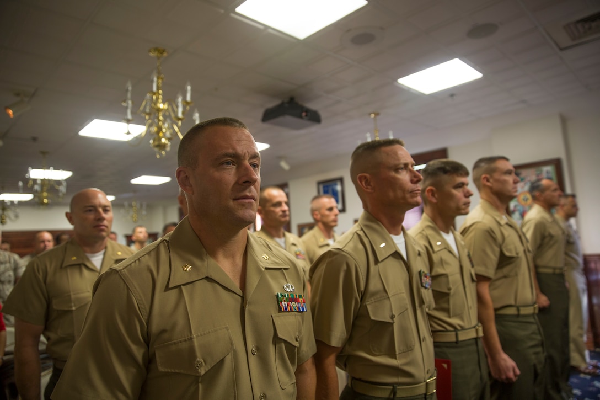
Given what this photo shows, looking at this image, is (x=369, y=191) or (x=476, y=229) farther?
(x=476, y=229)

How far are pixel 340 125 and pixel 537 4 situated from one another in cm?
367

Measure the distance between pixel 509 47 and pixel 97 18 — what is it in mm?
4201

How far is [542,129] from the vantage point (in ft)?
20.6

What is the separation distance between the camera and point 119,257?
250 centimetres

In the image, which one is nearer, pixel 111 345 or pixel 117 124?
pixel 111 345

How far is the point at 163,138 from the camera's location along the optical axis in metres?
3.82

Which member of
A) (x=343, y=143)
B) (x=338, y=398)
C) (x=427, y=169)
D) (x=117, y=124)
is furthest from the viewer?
(x=343, y=143)

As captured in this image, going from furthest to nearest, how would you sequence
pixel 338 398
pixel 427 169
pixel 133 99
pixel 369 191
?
1. pixel 133 99
2. pixel 427 169
3. pixel 369 191
4. pixel 338 398

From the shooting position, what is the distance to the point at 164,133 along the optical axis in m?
4.23

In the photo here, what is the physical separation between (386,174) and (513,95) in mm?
5030

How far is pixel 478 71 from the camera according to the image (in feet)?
15.9

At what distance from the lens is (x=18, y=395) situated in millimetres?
2461

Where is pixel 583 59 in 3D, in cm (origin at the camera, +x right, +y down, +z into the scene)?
(354, -176, 471)

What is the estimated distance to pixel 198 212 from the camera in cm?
131

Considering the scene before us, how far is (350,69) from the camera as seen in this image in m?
4.52

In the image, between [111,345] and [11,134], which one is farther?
[11,134]

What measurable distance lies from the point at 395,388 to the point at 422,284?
1.63ft

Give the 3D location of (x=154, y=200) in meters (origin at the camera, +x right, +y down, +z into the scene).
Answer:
(-5.75, 0.02, 14.95)

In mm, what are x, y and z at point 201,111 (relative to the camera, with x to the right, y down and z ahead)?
(-1477, -1316, 5633)

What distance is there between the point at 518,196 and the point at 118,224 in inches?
594

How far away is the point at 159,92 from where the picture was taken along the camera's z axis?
3691 millimetres

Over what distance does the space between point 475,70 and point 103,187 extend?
405 inches
